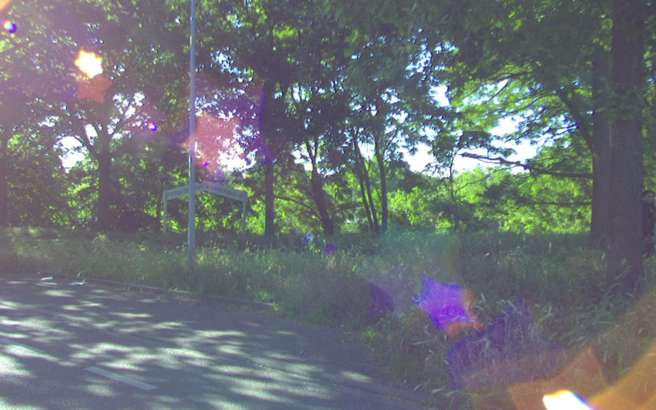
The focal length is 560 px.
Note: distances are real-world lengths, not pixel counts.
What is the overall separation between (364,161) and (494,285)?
16.9m

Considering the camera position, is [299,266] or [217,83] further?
[217,83]

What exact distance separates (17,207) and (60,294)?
983 inches

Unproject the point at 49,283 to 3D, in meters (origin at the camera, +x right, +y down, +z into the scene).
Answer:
(-5.66, 1.57, 10.81)

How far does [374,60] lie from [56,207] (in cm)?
3138

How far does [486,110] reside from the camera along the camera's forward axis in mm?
26129

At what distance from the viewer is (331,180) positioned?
20.4 metres

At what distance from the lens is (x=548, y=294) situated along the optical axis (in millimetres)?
5953

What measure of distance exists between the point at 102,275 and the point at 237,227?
17253 millimetres

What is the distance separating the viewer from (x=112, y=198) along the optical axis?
85.2ft

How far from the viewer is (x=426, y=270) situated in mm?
7056

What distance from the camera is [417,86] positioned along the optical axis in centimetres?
1135

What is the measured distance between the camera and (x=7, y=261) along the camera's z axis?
12.5 metres

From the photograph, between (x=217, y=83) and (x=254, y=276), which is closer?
(x=254, y=276)

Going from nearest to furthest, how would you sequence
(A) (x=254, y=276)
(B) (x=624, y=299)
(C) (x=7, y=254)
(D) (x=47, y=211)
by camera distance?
(B) (x=624, y=299) → (A) (x=254, y=276) → (C) (x=7, y=254) → (D) (x=47, y=211)

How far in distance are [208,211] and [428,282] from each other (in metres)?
26.0

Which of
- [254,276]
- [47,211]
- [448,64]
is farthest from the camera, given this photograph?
[47,211]

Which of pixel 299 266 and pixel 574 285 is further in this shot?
pixel 299 266

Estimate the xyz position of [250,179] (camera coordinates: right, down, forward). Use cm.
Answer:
(-310, -99, 2220)

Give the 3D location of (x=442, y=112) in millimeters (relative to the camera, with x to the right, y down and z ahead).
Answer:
(4681, -3752, 24043)

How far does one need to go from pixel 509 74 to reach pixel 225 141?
1297cm

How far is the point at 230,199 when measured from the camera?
2736 cm

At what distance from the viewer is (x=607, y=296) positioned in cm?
572
